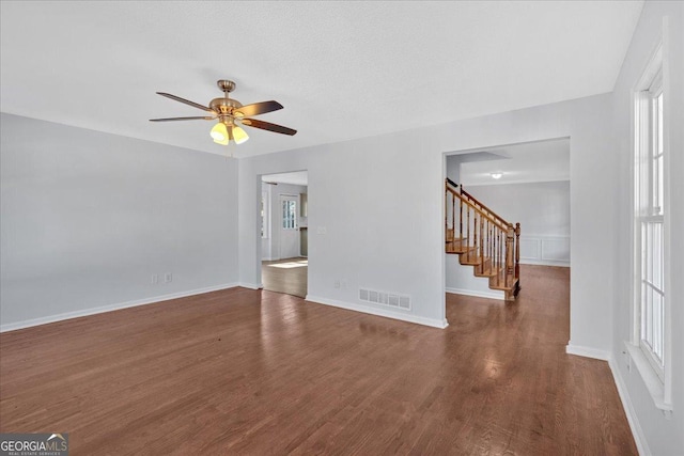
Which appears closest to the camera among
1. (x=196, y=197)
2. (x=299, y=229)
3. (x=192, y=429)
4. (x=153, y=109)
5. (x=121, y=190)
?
(x=192, y=429)

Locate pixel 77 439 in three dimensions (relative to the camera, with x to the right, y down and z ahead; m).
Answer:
(-1.58, 1.27, 1.89)

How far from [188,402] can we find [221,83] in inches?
100

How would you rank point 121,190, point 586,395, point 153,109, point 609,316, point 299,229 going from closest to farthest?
point 586,395
point 609,316
point 153,109
point 121,190
point 299,229

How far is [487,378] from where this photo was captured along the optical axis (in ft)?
8.56

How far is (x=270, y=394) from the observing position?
238 centimetres

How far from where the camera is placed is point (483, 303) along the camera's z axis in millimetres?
4965

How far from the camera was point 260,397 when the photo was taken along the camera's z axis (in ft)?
7.66

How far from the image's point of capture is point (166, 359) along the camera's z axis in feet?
9.84

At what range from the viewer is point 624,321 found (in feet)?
7.50

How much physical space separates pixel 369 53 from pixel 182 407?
2860 mm

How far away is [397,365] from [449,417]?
0.79 metres

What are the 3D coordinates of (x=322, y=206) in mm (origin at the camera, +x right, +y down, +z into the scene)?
(-317, -343, 5059)

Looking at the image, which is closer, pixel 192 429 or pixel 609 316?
pixel 192 429

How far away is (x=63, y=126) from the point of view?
409cm

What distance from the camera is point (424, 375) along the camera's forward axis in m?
2.68

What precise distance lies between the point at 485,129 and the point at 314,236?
2.89m

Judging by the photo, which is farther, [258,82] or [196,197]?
[196,197]

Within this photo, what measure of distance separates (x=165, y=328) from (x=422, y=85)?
3961mm

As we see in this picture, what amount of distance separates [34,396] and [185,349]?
1116mm

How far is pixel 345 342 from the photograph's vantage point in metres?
3.43

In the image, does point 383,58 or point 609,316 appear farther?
point 609,316

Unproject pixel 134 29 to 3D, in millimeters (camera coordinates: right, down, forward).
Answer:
(-1334, -1276, 2023)
